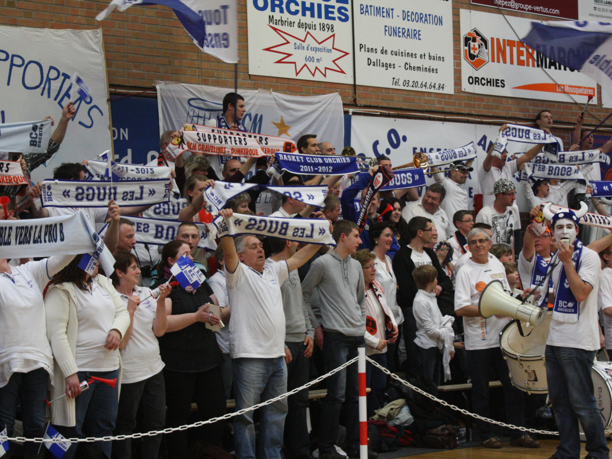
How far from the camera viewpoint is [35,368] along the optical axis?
18.7 ft

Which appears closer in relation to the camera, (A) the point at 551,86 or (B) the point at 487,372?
(B) the point at 487,372

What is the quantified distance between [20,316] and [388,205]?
5033 millimetres

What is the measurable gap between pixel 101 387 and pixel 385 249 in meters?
3.83

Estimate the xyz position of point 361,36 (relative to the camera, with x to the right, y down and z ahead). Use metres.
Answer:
(0.86, -3.03, 12.26)

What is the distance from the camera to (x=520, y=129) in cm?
1177

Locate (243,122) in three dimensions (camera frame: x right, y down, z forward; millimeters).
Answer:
(-875, -1503, 10951)

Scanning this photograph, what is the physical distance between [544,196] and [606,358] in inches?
155

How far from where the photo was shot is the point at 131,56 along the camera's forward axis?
34.8 ft

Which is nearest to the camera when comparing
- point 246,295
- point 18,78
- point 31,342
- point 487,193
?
point 31,342

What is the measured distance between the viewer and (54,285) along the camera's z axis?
5986mm

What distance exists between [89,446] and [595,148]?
10.9 metres

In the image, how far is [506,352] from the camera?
25.9 ft

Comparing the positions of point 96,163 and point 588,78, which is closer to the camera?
point 96,163

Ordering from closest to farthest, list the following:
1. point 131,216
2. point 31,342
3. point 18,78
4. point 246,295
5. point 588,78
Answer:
point 31,342, point 246,295, point 131,216, point 18,78, point 588,78

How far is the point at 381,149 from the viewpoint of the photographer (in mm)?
12263

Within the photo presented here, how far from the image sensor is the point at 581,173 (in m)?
12.4

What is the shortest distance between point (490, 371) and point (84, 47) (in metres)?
6.34

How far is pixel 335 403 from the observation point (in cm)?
727

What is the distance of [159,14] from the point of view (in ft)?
35.6

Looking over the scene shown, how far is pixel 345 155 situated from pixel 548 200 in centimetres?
418

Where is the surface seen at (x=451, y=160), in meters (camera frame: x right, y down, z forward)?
(2.10, -1.00, 11.21)

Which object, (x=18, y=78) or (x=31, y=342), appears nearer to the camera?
(x=31, y=342)
